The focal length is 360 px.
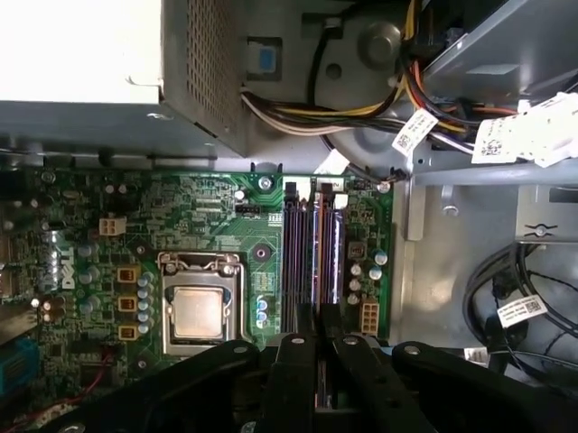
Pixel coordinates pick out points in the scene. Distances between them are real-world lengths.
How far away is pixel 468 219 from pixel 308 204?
0.11m

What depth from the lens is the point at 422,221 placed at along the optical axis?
22.7 cm

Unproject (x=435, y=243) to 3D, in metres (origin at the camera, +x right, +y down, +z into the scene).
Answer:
(0.098, 0.015, 0.240)

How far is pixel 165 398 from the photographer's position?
8.5 centimetres

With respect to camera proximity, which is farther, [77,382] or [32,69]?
[77,382]

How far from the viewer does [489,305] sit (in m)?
0.24

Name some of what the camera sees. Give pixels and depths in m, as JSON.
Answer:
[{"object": "CPU socket", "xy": [197, 311], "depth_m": 0.221}, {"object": "ram", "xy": [337, 256], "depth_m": 0.200}, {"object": "motherboard", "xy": [209, 225], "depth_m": 0.221}]

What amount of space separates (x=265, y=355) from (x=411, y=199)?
0.487ft

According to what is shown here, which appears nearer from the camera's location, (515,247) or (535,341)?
(515,247)

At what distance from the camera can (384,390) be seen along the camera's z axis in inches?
3.31

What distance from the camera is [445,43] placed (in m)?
0.15

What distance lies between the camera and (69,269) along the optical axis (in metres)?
0.22

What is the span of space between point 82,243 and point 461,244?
0.25 meters

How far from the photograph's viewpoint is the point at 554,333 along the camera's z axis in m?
0.24

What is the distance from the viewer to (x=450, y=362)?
10.2 cm

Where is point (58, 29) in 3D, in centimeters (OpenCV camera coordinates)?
(-4.8, -3.9, 7.3)

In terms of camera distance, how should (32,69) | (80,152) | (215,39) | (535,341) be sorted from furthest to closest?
(535,341) > (80,152) > (215,39) > (32,69)

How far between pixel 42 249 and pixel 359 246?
0.648 ft
